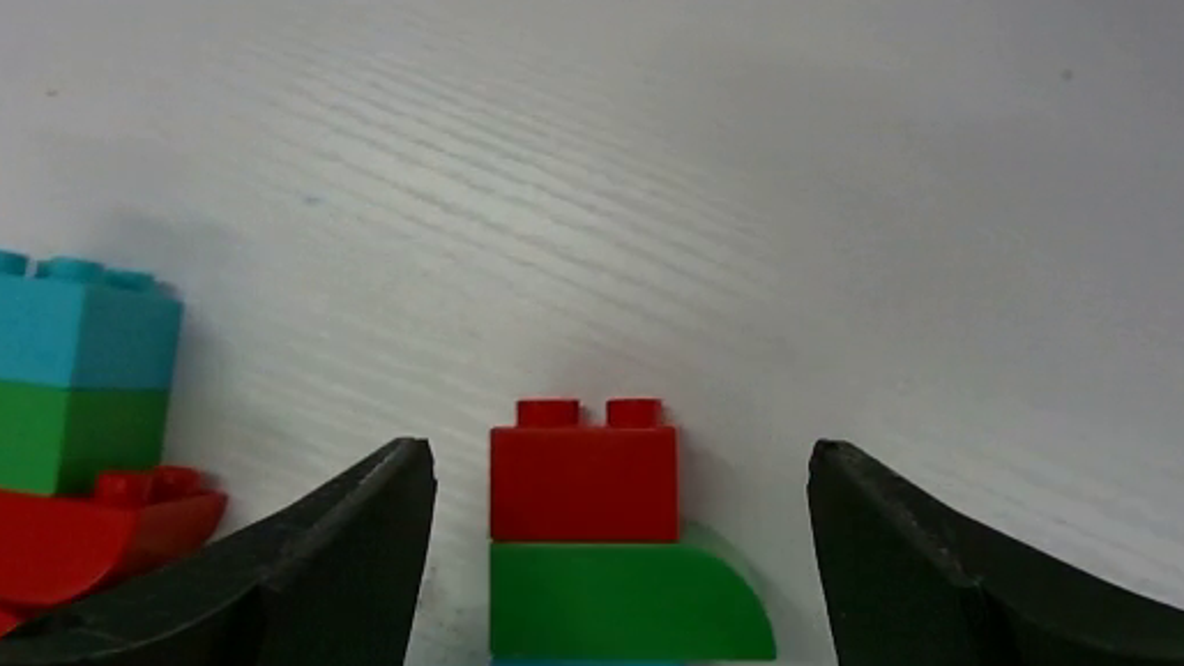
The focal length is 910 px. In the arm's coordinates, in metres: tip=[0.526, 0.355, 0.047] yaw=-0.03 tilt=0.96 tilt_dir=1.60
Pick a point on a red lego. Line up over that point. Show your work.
Red lego: pixel (574, 480)
Going straight down, the gripper lands at: (618, 459)
Offset right in the image ≈ -0.008 m
Offset up in the image ≈ -0.004 m
Image right, in the arm's axes = (cos(yaw), sin(yaw)) = (cos(-0.03), sin(-0.03)) = (1.000, -0.030)
Image up, in the arm's axes = (-sin(yaw), cos(yaw)) = (0.030, 1.000)
Move = offset right × image right + offset up × image up = -0.008 × (1.000, -0.030) + (-0.004) × (0.030, 1.000) = (-0.008, -0.004) m
Target = tip + move = (0.526, 0.355) + (-0.008, -0.004) = (0.518, 0.351) m
Distance to move = √((-0.008)² + (-0.004)²) = 0.009 m
Already lined up (within 0.02 m)? 0.009 < 0.02, so yes
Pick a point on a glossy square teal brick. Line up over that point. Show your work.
Glossy square teal brick: pixel (54, 323)
Going straight down, the gripper lands at: (618, 459)
Offset right in the image ≈ -0.102 m
Offset up in the image ≈ 0.024 m
Image right, in the arm's axes = (cos(yaw), sin(yaw)) = (cos(-0.03), sin(-0.03)) = (1.000, -0.030)
Image up, in the arm's axes = (-sin(yaw), cos(yaw)) = (0.030, 1.000)
Move = offset right × image right + offset up × image up = -0.102 × (1.000, -0.030) + 0.024 × (0.030, 1.000) = (-0.101, 0.027) m
Target = tip + move = (0.526, 0.355) + (-0.101, 0.027) = (0.425, 0.382) m
Distance to move = √((-0.101)² + 0.027²) = 0.105 m
Already lined up (within 0.02 m)? 0.105 ≥ 0.02, so no
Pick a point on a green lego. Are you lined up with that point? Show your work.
Green lego: pixel (28, 439)
Going straight down, the gripper lands at: (618, 459)
Offset right in the image ≈ -0.106 m
Offset up in the image ≈ 0.004 m
Image right, in the arm's axes = (cos(yaw), sin(yaw)) = (cos(-0.03), sin(-0.03)) = (1.000, -0.030)
Image up, in the arm's axes = (-sin(yaw), cos(yaw)) = (0.030, 1.000)
Move = offset right × image right + offset up × image up = -0.106 × (1.000, -0.030) + 0.004 × (0.030, 1.000) = (-0.106, 0.007) m
Target = tip + move = (0.526, 0.355) + (-0.106, 0.007) = (0.420, 0.362) m
Distance to move = √((-0.106)² + 0.007²) = 0.106 m
Lined up (within 0.02 m)? 0.106 ≥ 0.02, so no
